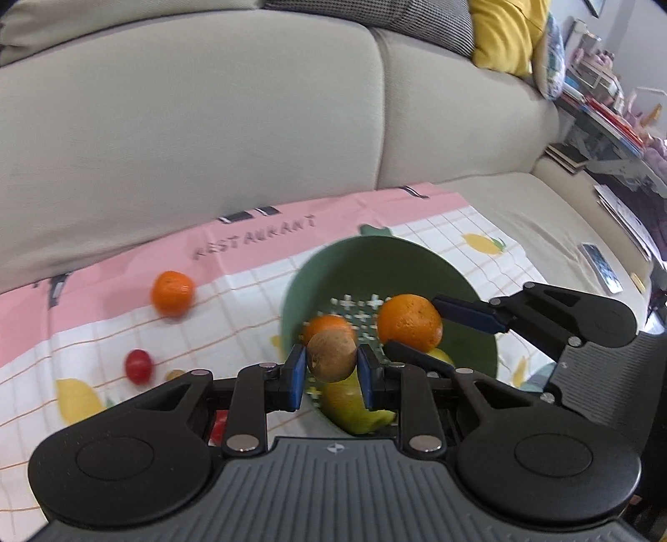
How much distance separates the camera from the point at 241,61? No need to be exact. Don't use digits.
three hundred twenty-one millimetres
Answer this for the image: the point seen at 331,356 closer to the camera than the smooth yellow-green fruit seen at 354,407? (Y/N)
Y
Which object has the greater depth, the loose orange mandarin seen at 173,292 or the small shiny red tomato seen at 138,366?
the loose orange mandarin
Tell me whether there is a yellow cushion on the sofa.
Yes, there is.
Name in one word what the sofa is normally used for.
Sitting
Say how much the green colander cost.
I can't tell the colander's price from a photo.
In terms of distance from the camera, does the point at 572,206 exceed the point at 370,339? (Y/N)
Y
